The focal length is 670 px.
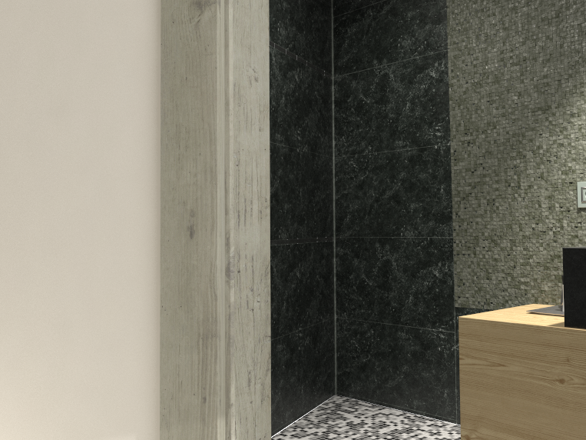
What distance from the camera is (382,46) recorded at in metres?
4.29

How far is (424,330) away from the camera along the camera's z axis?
13.2ft

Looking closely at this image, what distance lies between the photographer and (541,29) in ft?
11.0

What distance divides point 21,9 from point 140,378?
35.7 inches

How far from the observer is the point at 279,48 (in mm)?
3926

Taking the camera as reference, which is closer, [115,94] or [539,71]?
[115,94]

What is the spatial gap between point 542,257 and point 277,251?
4.81 feet

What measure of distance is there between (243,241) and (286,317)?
2.70 metres

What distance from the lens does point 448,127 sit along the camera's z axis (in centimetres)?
386

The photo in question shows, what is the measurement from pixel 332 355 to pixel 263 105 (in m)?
3.43

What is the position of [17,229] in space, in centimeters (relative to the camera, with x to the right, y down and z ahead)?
(-63, 2, 166)

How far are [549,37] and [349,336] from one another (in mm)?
2318

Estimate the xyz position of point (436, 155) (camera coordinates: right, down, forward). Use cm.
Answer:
(86, -39, 394)

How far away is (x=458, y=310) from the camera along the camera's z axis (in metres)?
3.82

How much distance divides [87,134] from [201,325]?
516 mm

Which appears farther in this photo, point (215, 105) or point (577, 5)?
point (577, 5)

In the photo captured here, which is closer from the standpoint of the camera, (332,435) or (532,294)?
(532,294)

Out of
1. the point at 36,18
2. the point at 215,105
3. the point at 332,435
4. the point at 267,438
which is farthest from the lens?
the point at 332,435

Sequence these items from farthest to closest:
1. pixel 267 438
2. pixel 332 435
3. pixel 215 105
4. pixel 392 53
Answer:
1. pixel 392 53
2. pixel 332 435
3. pixel 267 438
4. pixel 215 105

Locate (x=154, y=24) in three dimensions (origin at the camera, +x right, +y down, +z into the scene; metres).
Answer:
(-0.28, -0.40, 1.41)

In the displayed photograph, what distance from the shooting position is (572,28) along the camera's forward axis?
10.6 feet

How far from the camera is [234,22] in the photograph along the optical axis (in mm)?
1300

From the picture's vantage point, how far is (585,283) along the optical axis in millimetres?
2552
